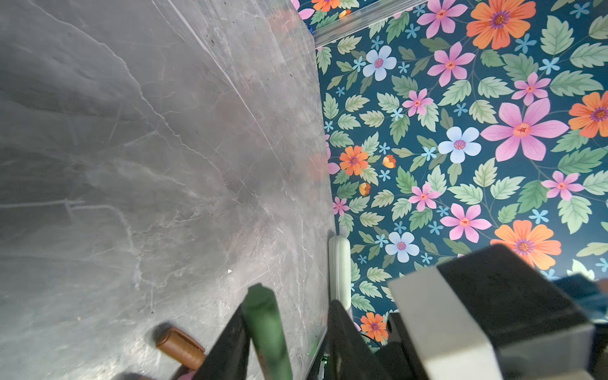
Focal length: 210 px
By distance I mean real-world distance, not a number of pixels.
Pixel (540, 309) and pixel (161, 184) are 22 cm apart.
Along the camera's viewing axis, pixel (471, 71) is 52 cm out.
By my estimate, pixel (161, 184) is 18 cm from the camera.
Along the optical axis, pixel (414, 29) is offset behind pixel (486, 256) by 49 cm.
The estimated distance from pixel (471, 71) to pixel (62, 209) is 76 cm.
